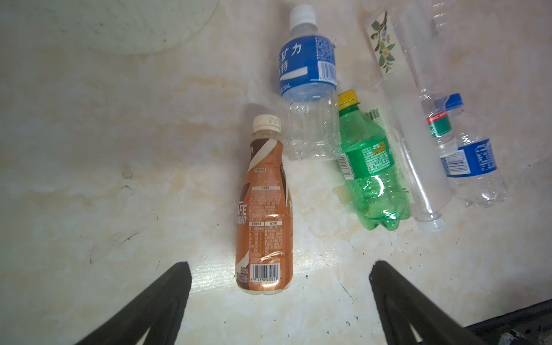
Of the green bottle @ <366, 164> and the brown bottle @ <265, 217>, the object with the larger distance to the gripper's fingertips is the green bottle.
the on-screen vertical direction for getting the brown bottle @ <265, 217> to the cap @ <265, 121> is up
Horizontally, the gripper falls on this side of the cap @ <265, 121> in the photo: right
